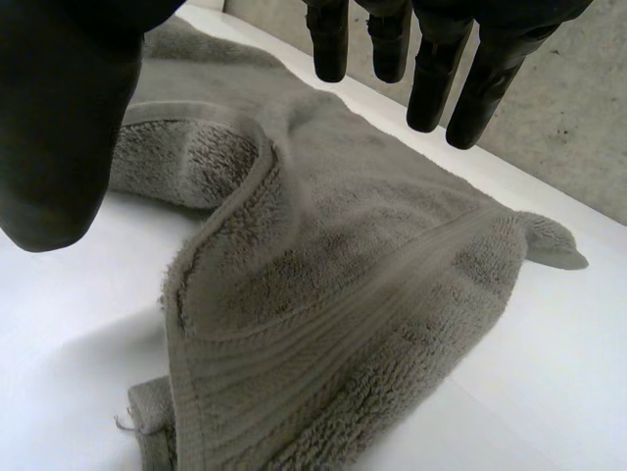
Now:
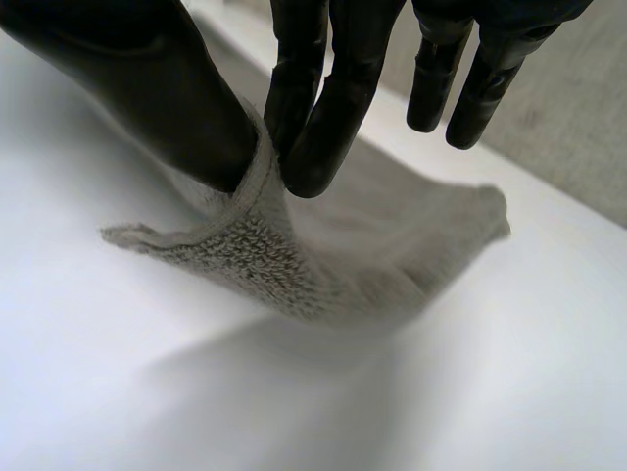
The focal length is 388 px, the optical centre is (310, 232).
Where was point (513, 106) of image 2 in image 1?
[543, 123]
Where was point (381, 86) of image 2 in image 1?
[397, 103]
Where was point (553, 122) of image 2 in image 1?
[585, 139]
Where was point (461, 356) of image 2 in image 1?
[584, 398]
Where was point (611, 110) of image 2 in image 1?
out of view
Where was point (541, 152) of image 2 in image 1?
[572, 170]
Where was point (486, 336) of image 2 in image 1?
[597, 371]
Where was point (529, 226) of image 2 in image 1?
[584, 245]
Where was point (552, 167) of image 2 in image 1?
[584, 185]
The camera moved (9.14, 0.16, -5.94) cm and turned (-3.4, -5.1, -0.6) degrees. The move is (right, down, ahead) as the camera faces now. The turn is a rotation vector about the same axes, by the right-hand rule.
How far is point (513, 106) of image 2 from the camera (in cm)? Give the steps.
Match in image 1: (543, 123)
Lens distortion: small
Without the rotation = (543, 123) rotated by (3.4, 5.1, 0.6) degrees = (599, 93)
Disparity in x = 599 - 513 = 86 px
Pixels from centre = 599 - 310 = 289 px
Depth = (focal length * move right - pixels from centre * move ahead) / disparity = (388 * 9.14 - 289 * (-5.94)) / 86 = (3546.32 - (-1716.66)) / 86 = 5262.98 / 86 = 61.2 cm
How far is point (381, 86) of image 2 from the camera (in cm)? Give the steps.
Match in image 1: (397, 103)
Lens distortion: small
Without the rotation = (397, 103) rotated by (3.4, 5.1, 0.6) degrees = (438, 74)
Disparity in x = 438 - 381 = 57 px
Pixels from centre = 438 - 310 = 128 px
Depth = (focal length * move right - pixels from centre * move ahead) / disparity = (388 * 9.14 - 128 * (-5.94)) / 57 = (3546.32 - (-760.32)) / 57 = 4306.64 / 57 = 75.6 cm
